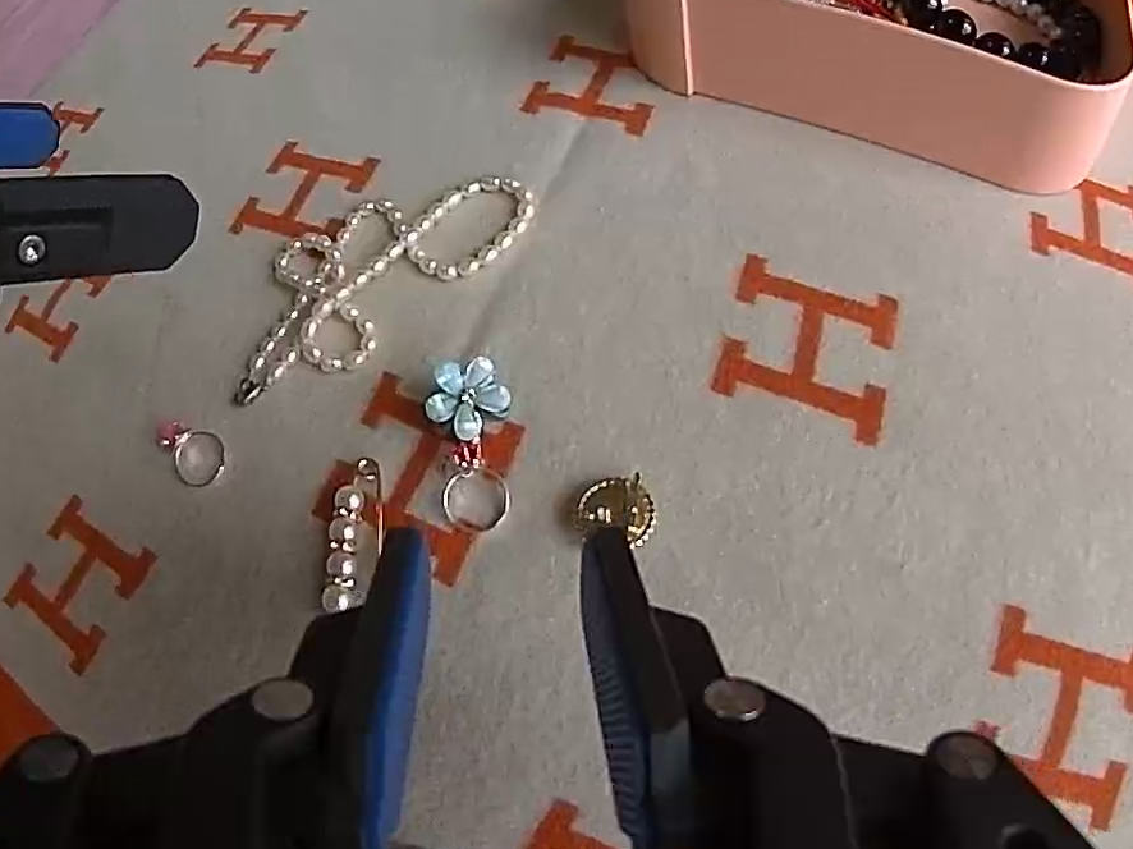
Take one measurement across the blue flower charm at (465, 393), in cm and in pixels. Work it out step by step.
Actual size ≈ 2.0 cm
Opposite edges: (433, 421), (494, 369)
Size in the image = sqrt((494 - 433)^2 + (421 - 369)^2) = 80 px
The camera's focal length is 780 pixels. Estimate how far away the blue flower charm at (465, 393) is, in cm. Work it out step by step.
Depth = focal length * actual size / size in the image = 780 * 2.0 / 80 = 19.5 cm
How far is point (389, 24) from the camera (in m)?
0.309
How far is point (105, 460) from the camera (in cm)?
22.5
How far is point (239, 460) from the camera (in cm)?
21.4
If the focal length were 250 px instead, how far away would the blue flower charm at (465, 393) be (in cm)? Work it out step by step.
Depth = focal length * actual size / size in the image = 250 * 2.0 / 80 = 6.2 cm
